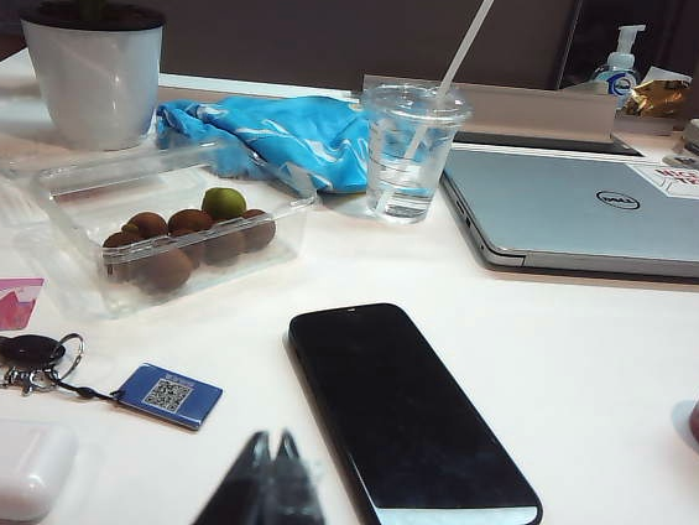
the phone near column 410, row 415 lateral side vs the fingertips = Right
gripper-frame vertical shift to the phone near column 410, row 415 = Down by 0.15 m
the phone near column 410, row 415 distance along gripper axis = 0.15 m
